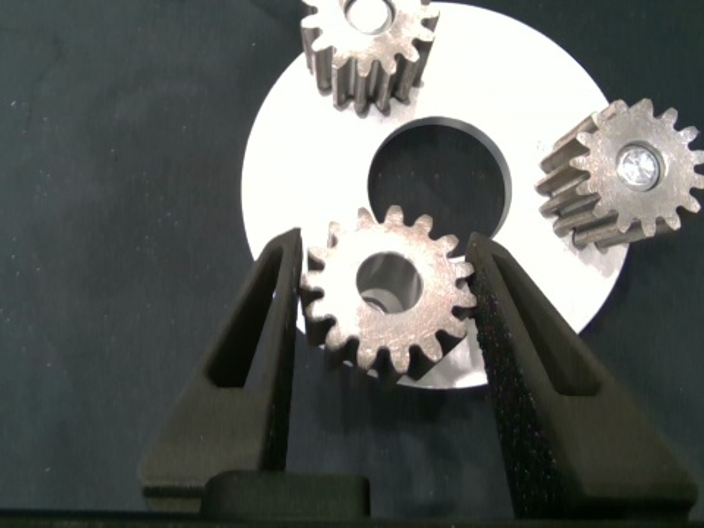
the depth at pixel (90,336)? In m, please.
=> 0.16 meters
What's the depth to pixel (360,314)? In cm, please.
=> 11 centimeters
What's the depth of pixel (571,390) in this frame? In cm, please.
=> 9 centimeters
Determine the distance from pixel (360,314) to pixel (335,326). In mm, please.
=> 6 millimeters
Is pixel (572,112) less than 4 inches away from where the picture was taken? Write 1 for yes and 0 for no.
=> 0
